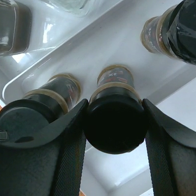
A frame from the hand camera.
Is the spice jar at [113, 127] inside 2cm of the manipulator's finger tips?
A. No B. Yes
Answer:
A.
